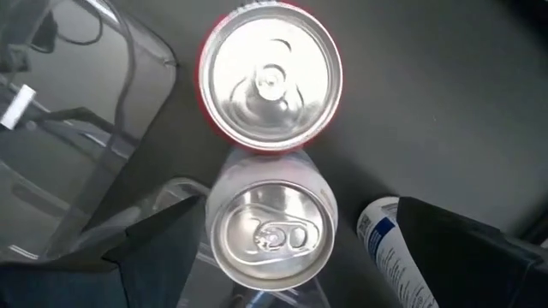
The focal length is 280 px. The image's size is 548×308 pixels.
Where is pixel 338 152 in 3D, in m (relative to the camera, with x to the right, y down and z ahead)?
(0.055, -0.003, 0.244)

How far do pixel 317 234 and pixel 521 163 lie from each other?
251mm

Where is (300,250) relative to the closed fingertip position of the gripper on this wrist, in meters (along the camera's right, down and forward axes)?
(0.001, 0.024, 0.017)

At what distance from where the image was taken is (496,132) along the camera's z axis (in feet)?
0.811

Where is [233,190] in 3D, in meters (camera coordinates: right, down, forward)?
(-0.017, 0.014, 0.115)

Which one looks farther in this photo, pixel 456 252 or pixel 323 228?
pixel 323 228

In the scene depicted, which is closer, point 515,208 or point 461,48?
point 461,48

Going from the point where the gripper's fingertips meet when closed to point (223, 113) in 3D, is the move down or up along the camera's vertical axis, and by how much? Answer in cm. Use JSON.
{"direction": "up", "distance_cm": 3.5}

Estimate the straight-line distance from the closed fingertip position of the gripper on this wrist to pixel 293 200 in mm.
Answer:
10

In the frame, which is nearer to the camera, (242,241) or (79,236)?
(242,241)

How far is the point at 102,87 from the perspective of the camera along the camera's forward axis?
21.7 cm

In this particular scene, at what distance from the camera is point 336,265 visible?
272 millimetres

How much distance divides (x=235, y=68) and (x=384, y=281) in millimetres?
269

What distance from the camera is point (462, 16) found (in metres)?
0.221

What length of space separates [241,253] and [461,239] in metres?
0.084

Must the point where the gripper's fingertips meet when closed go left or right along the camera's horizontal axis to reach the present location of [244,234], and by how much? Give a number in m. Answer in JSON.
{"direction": "left", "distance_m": 0.024}

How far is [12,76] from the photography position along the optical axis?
211 millimetres

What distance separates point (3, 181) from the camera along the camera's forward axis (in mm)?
230

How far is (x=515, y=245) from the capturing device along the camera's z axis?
6.6 cm

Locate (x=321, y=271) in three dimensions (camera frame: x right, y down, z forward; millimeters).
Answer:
(45, 113, 272)

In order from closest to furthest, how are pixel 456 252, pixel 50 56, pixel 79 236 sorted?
pixel 456 252 < pixel 50 56 < pixel 79 236

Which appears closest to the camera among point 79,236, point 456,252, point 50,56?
point 456,252

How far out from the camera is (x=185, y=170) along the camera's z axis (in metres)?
0.239

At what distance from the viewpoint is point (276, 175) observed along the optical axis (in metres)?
0.115

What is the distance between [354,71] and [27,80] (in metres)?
0.257

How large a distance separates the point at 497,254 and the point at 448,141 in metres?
0.213

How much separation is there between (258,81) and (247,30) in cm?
1.9
